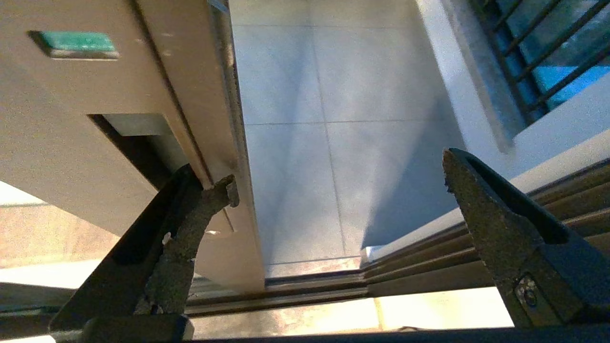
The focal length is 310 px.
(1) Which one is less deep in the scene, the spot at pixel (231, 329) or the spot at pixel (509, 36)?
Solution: The spot at pixel (231, 329)
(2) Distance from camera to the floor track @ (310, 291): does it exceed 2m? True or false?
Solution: False
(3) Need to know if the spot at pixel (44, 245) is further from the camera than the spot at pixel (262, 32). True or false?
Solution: False
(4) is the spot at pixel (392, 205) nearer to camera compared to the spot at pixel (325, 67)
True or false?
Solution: True
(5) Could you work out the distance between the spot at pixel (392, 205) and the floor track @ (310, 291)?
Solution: 0.50m
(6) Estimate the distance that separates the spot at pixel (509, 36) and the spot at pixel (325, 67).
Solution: 0.79m
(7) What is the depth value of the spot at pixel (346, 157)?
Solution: 1.37m
